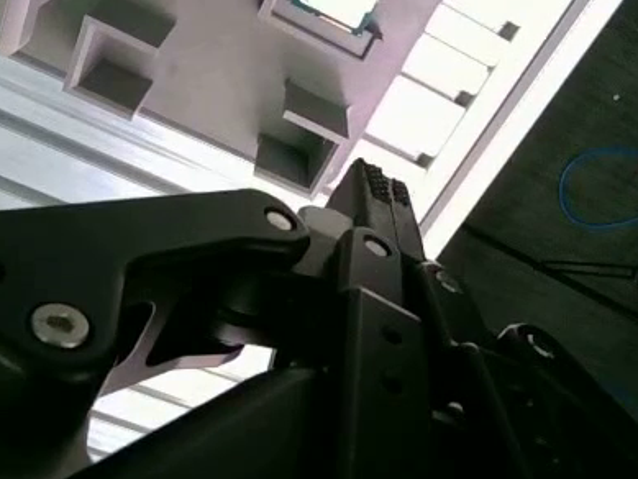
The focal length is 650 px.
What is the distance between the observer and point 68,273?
0.082 metres

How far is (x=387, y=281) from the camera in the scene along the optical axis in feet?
0.382

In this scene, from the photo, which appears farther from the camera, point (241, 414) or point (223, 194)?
point (223, 194)

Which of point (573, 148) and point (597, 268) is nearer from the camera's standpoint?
point (573, 148)

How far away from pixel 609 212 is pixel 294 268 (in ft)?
4.555

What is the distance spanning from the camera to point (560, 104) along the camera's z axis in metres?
1.232

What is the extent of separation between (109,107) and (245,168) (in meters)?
0.089

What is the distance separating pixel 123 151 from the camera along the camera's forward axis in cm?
35.7

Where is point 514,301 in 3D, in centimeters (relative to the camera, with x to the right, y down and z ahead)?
(44.5, 14.1, 147.6)

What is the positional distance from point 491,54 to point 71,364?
0.988ft

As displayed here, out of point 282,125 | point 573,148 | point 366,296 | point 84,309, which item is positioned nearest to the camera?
point 84,309

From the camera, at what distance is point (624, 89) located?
3.983 ft

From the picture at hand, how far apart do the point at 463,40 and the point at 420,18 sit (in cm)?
2.7

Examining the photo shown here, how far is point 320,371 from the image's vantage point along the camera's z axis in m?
0.092

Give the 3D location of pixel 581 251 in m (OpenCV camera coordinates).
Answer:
(0.574, 0.027, 1.413)

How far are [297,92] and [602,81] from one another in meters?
1.060

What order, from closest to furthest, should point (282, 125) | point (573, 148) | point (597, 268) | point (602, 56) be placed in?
1. point (282, 125)
2. point (602, 56)
3. point (573, 148)
4. point (597, 268)

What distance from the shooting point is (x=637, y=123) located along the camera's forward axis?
4.103 feet

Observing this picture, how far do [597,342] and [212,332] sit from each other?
1.605 metres

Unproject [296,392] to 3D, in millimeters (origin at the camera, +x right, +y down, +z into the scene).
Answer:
(-3, 20, 85)

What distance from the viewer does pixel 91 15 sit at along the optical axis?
27.4cm

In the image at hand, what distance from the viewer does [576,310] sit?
1489 millimetres
